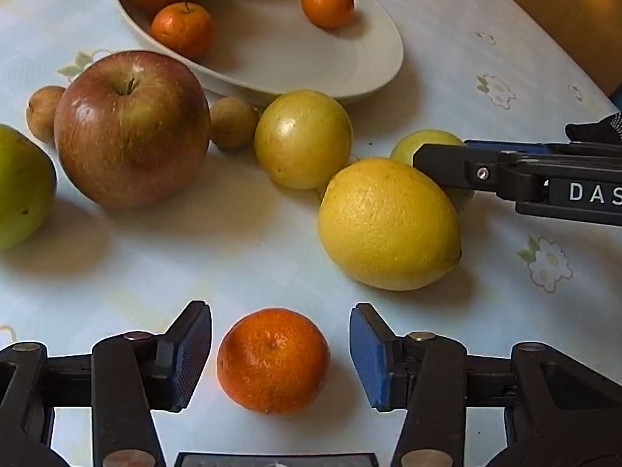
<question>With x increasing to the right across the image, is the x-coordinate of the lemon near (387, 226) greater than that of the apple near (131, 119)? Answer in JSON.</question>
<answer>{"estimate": "yes"}</answer>
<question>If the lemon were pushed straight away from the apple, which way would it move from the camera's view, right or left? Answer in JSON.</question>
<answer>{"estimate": "right"}</answer>
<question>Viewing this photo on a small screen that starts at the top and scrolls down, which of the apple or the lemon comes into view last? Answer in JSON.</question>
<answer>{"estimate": "the lemon"}</answer>
